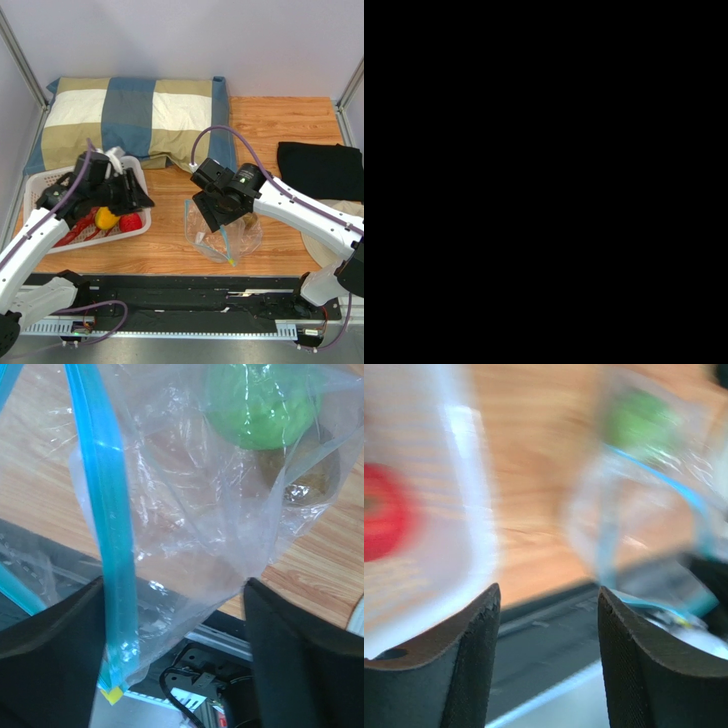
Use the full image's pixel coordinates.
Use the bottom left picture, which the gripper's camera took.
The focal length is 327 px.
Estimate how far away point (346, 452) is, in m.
0.268
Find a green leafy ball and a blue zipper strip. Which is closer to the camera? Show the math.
Green leafy ball: at (259, 402), depth ≈ 23.9 cm
Blue zipper strip: at (101, 478), depth ≈ 11.0 cm
Depths: 11.0 < 23.9
Closer: blue zipper strip
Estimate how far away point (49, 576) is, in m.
0.315
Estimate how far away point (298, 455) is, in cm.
25.8
